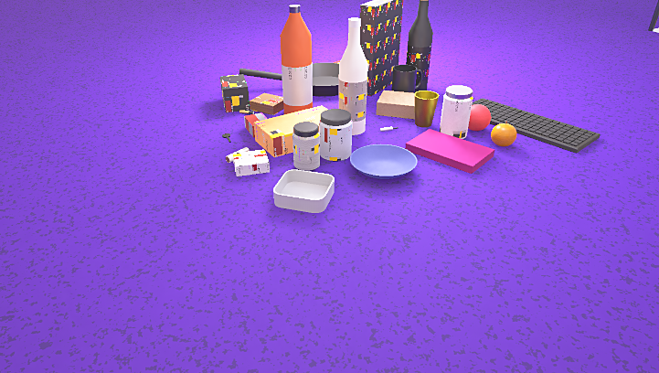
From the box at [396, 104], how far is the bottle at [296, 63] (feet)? 1.0
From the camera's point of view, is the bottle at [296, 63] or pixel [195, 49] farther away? pixel [195, 49]
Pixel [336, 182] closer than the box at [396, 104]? yes
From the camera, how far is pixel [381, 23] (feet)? 5.0
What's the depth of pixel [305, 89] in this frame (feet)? 4.6
